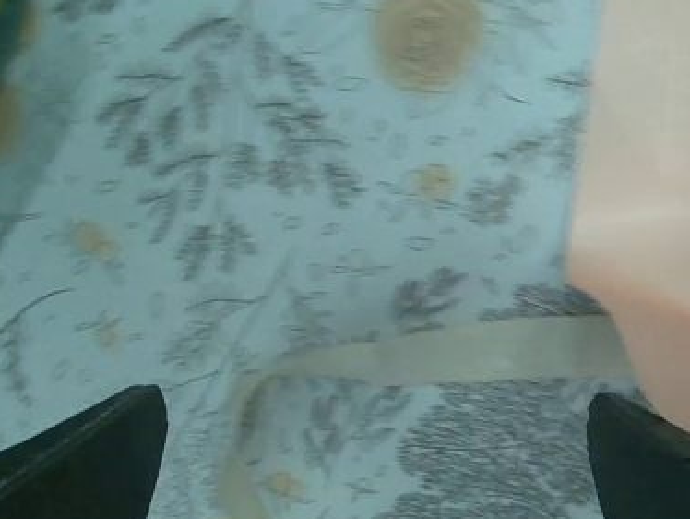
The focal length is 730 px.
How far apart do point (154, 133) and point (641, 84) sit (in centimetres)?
17.9

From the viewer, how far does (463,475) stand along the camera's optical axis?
291 millimetres

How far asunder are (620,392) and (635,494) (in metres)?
0.164

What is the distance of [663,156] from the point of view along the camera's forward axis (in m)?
0.248

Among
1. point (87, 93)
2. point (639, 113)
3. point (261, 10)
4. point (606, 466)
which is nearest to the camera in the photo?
point (606, 466)

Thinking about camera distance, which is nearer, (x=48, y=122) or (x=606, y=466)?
(x=606, y=466)

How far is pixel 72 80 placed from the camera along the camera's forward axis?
288 millimetres

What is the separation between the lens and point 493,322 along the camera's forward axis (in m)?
0.274

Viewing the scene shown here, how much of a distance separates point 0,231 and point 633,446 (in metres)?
0.276

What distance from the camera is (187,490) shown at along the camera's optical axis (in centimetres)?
32.1

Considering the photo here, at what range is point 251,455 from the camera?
1.017ft

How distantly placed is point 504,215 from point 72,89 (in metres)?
0.172

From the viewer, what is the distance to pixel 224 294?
295 mm

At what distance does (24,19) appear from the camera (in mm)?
286

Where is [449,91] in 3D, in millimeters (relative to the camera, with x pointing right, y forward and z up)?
(37, 259, 59)

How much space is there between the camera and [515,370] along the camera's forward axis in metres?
0.276

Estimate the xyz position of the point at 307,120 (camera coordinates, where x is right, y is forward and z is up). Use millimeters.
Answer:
(-14, 272, 50)

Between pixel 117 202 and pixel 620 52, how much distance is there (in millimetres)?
197

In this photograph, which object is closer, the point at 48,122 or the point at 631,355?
the point at 631,355

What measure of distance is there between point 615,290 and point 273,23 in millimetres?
157

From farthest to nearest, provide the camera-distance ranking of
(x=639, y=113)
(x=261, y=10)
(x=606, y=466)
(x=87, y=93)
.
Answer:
1. (x=87, y=93)
2. (x=261, y=10)
3. (x=639, y=113)
4. (x=606, y=466)

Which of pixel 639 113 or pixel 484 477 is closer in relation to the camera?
pixel 639 113

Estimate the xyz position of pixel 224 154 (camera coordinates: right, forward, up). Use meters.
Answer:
(-0.046, 0.282, 0.040)
